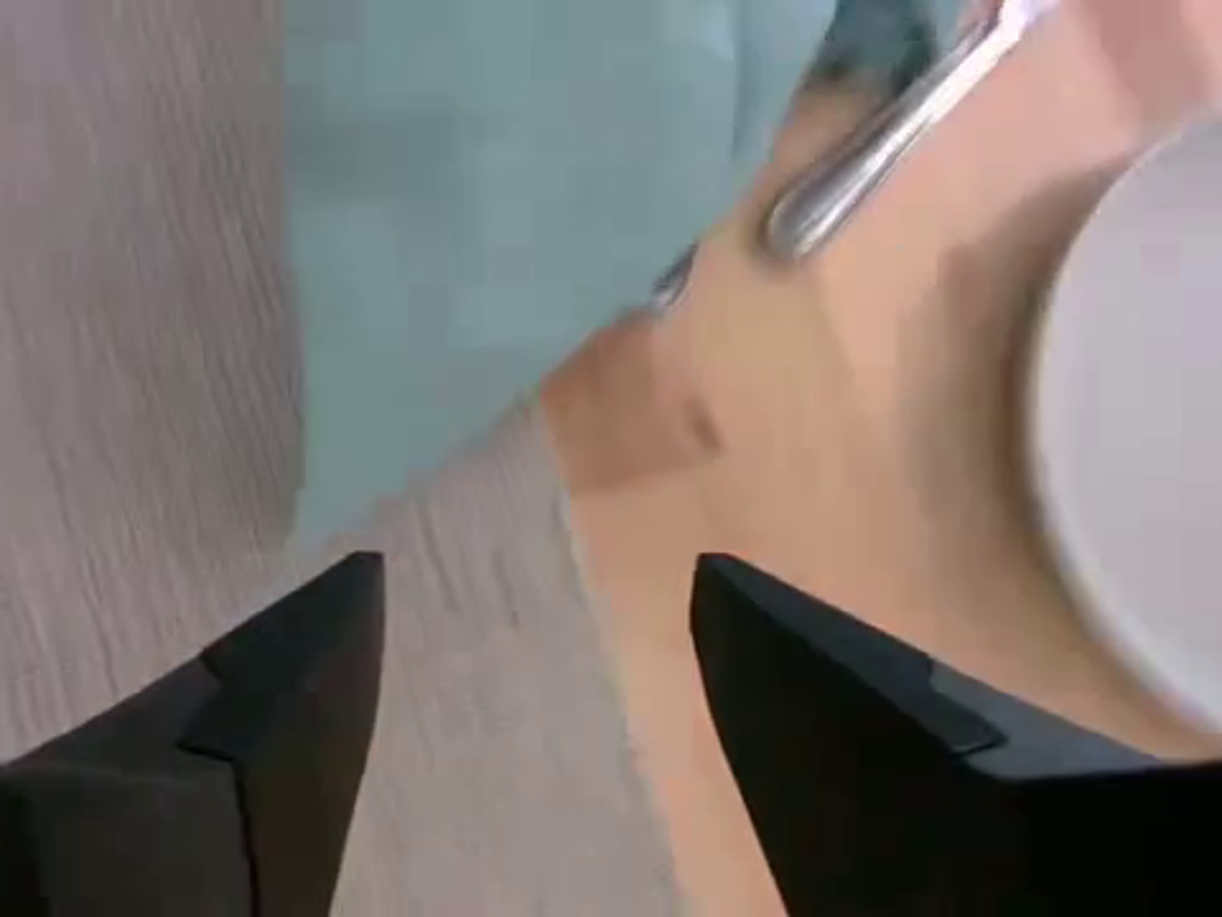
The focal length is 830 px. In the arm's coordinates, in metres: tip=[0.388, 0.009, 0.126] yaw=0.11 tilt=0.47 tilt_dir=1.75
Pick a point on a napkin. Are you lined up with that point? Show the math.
Napkin: pixel (428, 194)
Going straight down, the gripper lands at: (543, 577)
Gap right in the image ≈ -0.033 m
Gap up in the image ≈ 0.110 m
Image right, in the arm's axes = (cos(yaw), sin(yaw)) = (cos(0.11), sin(0.11)) = (0.994, 0.110)
Image up, in the arm's axes = (-sin(yaw), cos(yaw)) = (-0.110, 0.994)
Move = gap right * image right + gap up * image up = -0.033 * (0.994, 0.110) + 0.110 * (-0.110, 0.994) = (-0.045, 0.106) m
Target = tip + move = (0.388, 0.009) + (-0.045, 0.106) = (0.343, 0.115) m
Distance to move = sqrt((-0.045)^2 + 0.106^2) = 0.115 m
Lined up (within 0.02 m)? 0.115 >= 0.02, so no
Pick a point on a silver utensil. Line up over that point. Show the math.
Silver utensil: pixel (826, 194)
Going straight down, the gripper lands at: (543, 577)
Gap right in the image ≈ 0.086 m
Gap up in the image ≈ 0.114 m
Image right, in the arm's axes = (cos(yaw), sin(yaw)) = (cos(0.11), sin(0.11)) = (0.994, 0.110)
Image up, in the arm's axes = (-sin(yaw), cos(yaw)) = (-0.110, 0.994)
Move = gap right * image right + gap up * image up = 0.086 * (0.994, 0.110) + 0.114 * (-0.110, 0.994) = (0.073, 0.123) m
Target = tip + move = (0.388, 0.009) + (0.073, 0.123) = (0.461, 0.132) m
Distance to move = sqrt(0.073^2 + 0.123^2) = 0.143 m
Lined up before moving (within 0.02 m)? 0.143 >= 0.02, so no
